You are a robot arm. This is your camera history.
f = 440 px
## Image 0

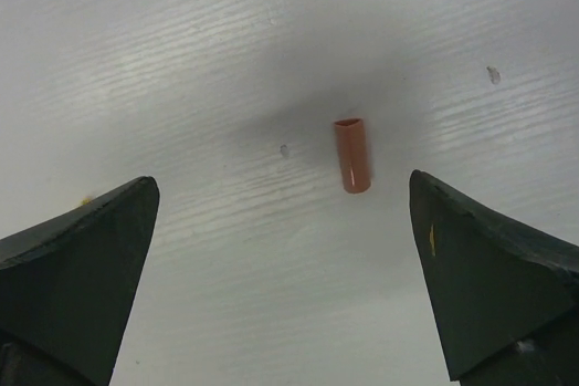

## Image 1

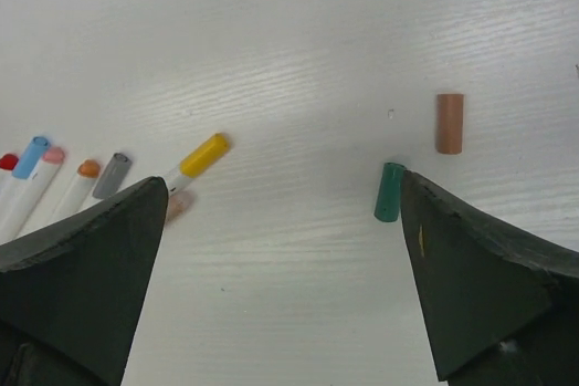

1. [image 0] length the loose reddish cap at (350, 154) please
I'd put the loose reddish cap at (350, 154) at 3.2 cm.
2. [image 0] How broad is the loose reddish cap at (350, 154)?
roughly 1.3 cm
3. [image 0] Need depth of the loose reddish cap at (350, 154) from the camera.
Somewhere near 18.2 cm.
